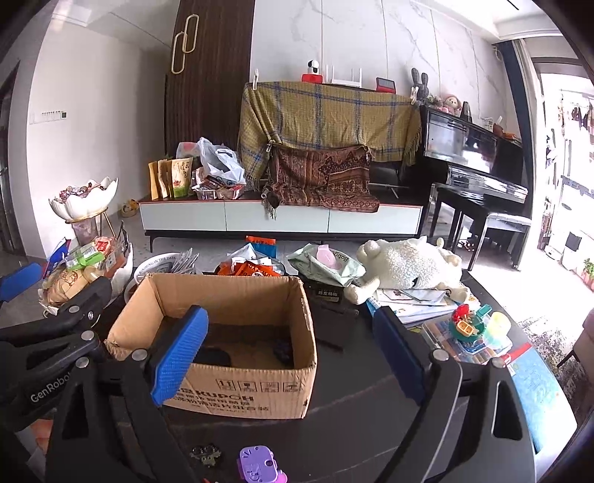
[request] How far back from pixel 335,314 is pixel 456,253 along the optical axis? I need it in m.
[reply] 1.18
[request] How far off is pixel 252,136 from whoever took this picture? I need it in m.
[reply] 1.37
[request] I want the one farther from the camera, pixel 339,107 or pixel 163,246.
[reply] pixel 163,246
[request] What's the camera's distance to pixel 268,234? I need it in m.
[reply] 1.45
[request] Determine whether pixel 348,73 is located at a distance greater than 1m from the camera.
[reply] yes
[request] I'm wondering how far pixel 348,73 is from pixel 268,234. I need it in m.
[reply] 1.36
